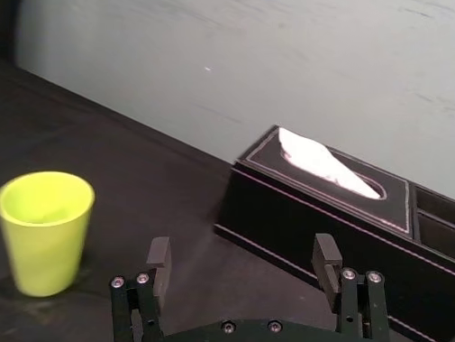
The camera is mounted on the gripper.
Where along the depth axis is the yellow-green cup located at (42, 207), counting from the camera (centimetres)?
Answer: Approximately 29.3 centimetres.
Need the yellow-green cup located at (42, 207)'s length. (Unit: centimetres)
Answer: 9.4 centimetres or so.
